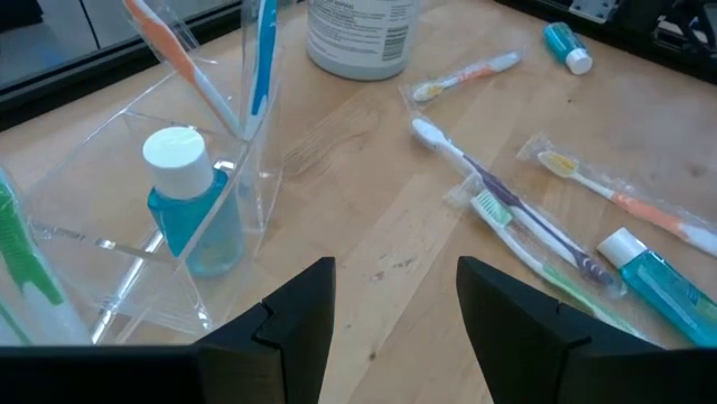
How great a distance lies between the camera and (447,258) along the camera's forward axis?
9.39 inches

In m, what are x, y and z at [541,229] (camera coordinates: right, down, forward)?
(0.128, 0.017, 0.256)

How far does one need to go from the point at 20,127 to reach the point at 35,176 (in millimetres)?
56

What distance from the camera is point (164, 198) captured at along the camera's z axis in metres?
0.154

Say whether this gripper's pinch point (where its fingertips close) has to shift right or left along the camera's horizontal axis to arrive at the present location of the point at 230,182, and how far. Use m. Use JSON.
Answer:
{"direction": "left", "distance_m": 0.069}

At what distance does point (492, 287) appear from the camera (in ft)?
0.271

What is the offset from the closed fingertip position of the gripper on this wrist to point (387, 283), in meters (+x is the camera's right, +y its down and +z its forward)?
(0.006, 0.028, 0.112)

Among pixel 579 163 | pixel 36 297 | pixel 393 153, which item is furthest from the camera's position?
pixel 579 163

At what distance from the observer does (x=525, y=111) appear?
36.1 centimetres

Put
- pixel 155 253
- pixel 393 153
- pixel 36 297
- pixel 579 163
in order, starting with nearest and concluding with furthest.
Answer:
pixel 36 297 < pixel 155 253 < pixel 393 153 < pixel 579 163

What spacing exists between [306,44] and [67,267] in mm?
293

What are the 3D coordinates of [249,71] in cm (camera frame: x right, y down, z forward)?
(-5.8, -7.0, 18.8)

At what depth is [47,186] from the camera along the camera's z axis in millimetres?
232

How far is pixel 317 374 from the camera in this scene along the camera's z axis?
8.4cm

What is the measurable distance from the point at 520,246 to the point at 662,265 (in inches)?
3.49

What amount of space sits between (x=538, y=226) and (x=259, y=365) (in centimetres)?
25.0

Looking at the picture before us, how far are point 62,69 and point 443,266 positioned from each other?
0.321m

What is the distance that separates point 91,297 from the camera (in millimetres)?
192

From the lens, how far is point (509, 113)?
35.4 cm

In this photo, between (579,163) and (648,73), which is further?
(648,73)

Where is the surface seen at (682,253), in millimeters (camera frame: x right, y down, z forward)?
(241, 35, 269)

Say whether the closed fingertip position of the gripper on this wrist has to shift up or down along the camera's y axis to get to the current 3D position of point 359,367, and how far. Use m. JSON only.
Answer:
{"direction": "down", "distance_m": 0.065}

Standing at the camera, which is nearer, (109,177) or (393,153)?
(109,177)

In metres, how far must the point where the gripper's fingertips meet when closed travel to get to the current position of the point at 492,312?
0.034

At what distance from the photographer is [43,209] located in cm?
22.2

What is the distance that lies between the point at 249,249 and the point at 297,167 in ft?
0.251

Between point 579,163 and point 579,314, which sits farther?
point 579,163
